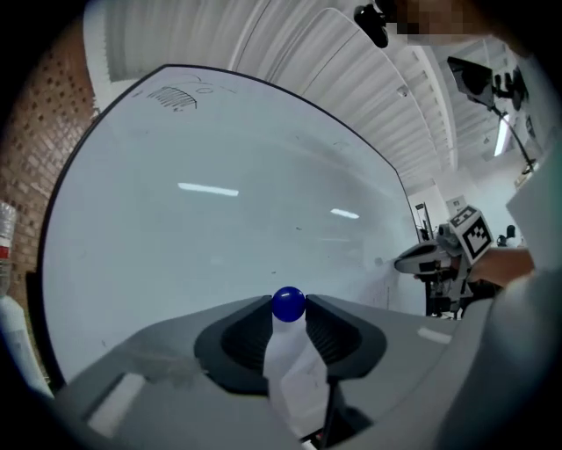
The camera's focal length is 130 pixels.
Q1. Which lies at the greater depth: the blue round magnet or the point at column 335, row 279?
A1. the point at column 335, row 279

